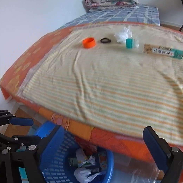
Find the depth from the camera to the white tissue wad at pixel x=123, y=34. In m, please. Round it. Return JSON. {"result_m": 0.31}
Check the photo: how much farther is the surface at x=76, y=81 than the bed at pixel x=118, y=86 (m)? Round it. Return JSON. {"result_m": 0.05}
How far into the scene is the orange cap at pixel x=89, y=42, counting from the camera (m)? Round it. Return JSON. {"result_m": 0.35}
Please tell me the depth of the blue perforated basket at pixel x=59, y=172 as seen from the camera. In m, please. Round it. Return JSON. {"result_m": 0.32}
